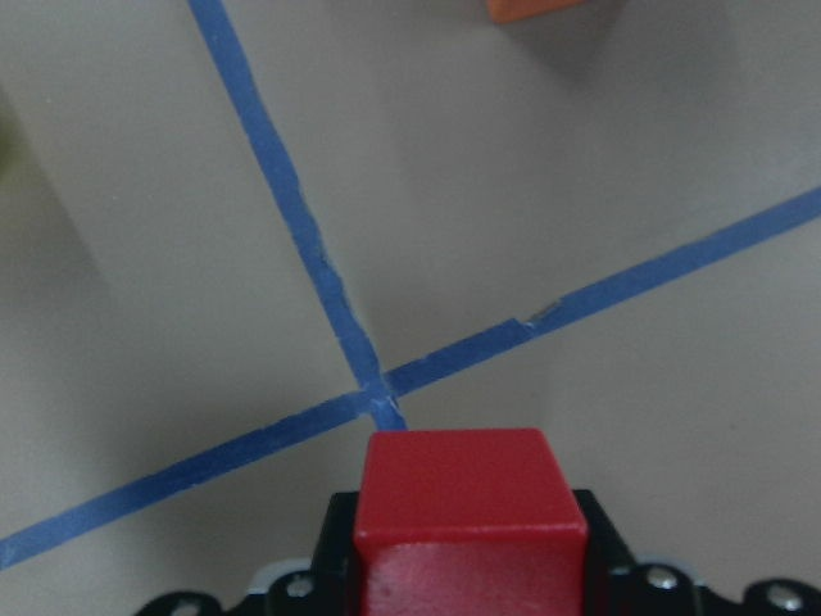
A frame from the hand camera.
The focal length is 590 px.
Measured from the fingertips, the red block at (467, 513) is 3.0 cm away.
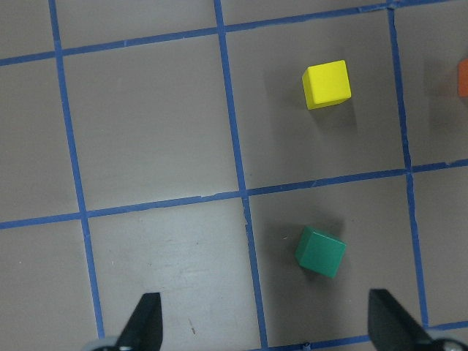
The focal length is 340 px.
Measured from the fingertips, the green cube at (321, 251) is 30.4 cm away.
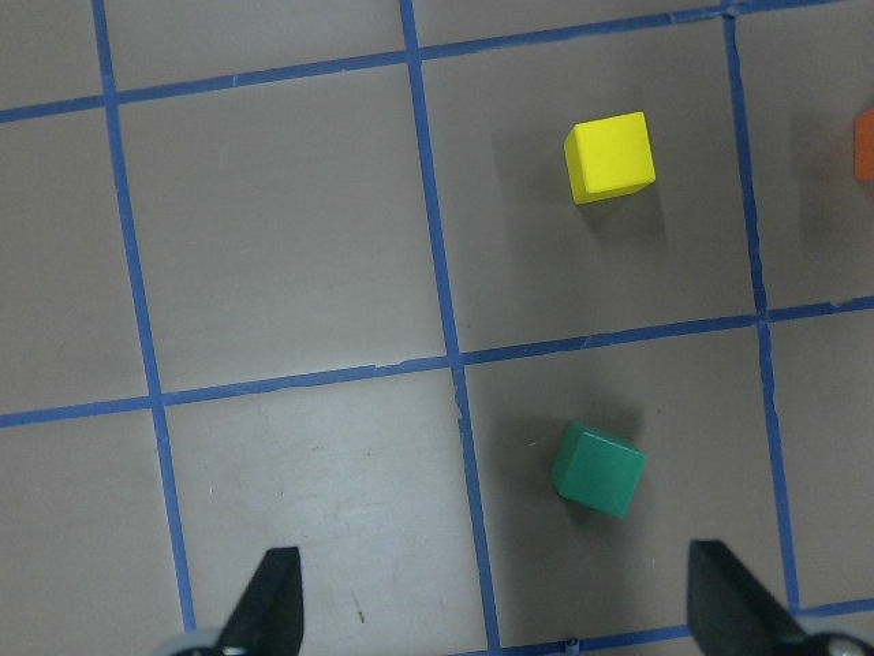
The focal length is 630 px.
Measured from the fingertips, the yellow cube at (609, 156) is 34.7 cm away.
